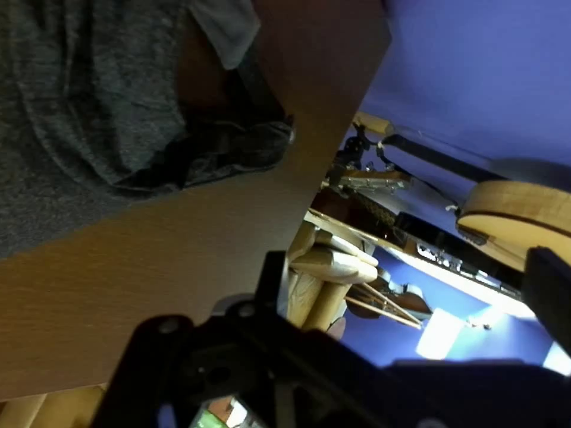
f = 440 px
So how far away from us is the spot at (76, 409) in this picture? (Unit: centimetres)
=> about 153.4 centimetres
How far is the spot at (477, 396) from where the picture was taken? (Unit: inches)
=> about 3.3 inches
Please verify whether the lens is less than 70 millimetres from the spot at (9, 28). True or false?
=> false
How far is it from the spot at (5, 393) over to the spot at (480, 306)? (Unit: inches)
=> about 155.4 inches
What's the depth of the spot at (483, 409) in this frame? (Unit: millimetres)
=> about 80 millimetres
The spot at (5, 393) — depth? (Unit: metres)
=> about 0.258 metres
